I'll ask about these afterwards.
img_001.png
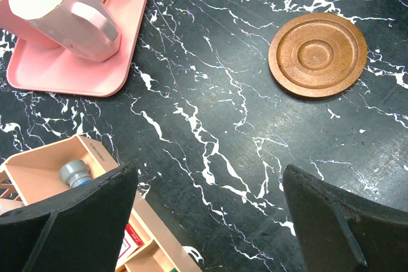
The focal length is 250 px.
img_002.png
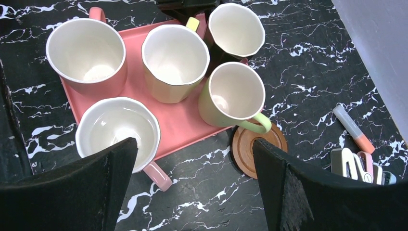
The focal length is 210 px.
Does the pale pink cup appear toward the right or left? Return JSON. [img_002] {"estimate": "left"}
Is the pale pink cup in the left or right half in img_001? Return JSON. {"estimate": "left"}
